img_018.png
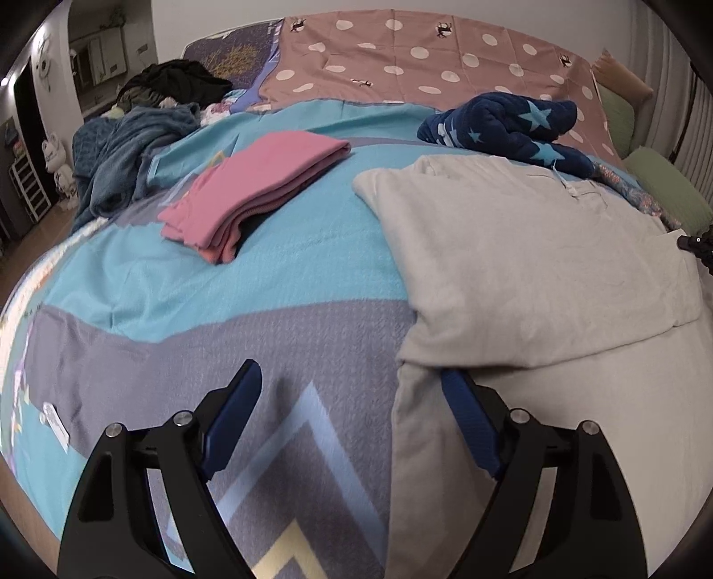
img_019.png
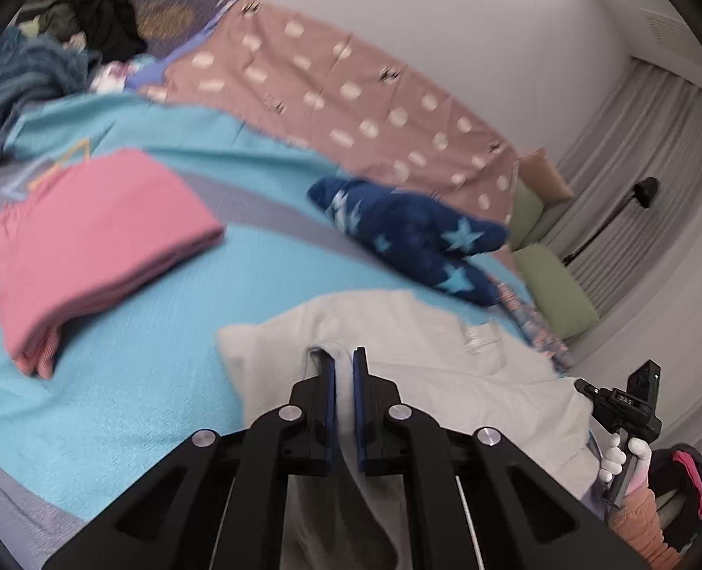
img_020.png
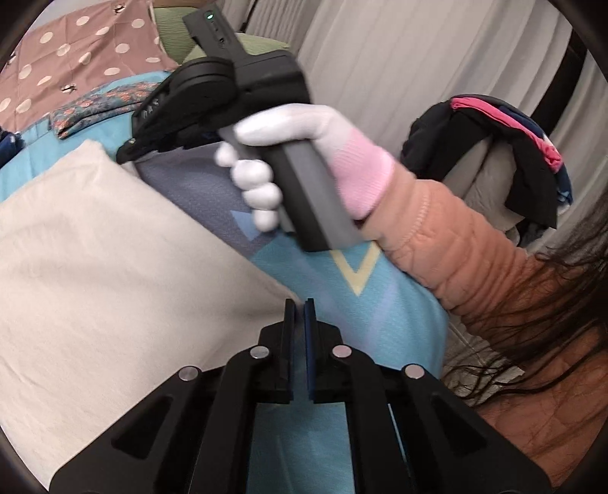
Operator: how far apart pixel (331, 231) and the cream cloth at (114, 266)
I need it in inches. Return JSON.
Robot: {"value_in": 5.8}
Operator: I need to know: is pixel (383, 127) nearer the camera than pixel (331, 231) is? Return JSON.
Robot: {"value": false}
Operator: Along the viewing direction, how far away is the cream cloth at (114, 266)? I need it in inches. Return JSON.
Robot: {"value_in": 4.6}
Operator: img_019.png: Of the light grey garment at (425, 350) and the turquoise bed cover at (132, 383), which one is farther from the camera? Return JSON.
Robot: {"value": "light grey garment"}
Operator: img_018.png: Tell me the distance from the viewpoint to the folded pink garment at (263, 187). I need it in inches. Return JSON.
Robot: {"value_in": 9.6}
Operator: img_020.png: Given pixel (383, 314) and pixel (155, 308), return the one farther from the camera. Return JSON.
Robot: {"value": "pixel (383, 314)"}
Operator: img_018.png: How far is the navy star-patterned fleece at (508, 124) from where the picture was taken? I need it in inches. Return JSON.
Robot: {"value_in": 11.1}
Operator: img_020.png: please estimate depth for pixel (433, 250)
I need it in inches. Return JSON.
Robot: {"value_in": 7.3}
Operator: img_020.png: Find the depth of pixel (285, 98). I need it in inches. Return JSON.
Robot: {"value_in": 4.7}
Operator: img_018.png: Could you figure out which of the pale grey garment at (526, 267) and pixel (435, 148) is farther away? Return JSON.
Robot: {"value": "pixel (435, 148)"}
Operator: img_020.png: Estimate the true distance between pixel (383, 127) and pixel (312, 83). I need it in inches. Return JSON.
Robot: {"value_in": 16.1}
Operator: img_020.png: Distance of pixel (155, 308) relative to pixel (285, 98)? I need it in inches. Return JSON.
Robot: {"value_in": 5.7}
